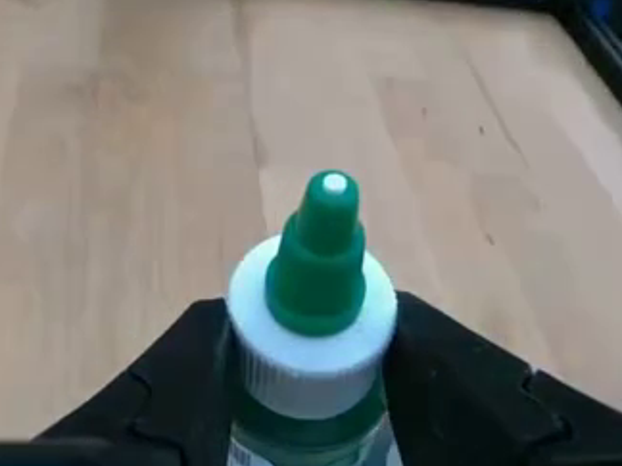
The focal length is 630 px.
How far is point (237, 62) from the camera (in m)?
0.43
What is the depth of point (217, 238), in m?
0.33
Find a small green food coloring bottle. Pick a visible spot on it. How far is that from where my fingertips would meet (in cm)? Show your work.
Where the fingertips would meet: at (307, 315), depth ≈ 10.9 cm
Small green food coloring bottle: at (319, 273), depth ≈ 8.6 cm
Forward = object depth − fingertip depth = 8.6 − 10.9 = -2.3 cm
Right of the fingertips ≈ 0.0 cm
Down from the fingertips ≈ -1.0 cm
Straight-line distance = √(forward² + right² + down²) = √((-2.3)² + 0.0² + (-1.0)²) = 2.5 cm
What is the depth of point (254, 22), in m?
0.46
